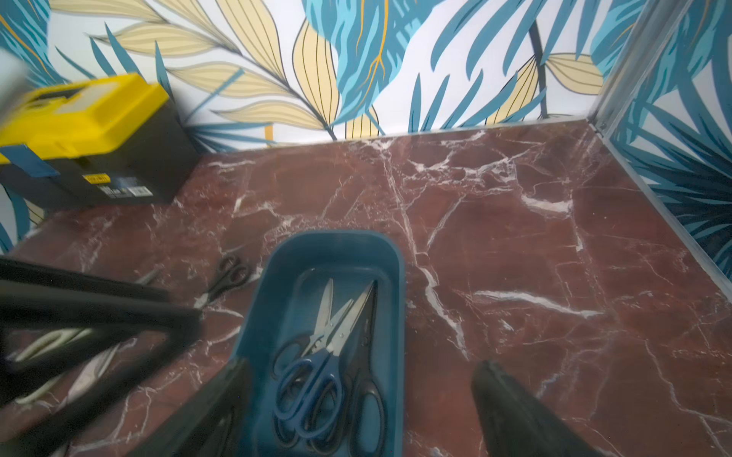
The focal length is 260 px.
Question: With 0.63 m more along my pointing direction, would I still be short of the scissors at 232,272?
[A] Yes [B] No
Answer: [B] No

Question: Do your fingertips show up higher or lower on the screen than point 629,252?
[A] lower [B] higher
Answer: [A] lower

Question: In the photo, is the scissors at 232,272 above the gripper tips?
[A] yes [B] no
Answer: [A] yes

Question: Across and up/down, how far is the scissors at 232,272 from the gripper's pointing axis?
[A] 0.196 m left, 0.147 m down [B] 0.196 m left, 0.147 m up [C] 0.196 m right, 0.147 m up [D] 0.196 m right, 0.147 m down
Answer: [A] 0.196 m left, 0.147 m down

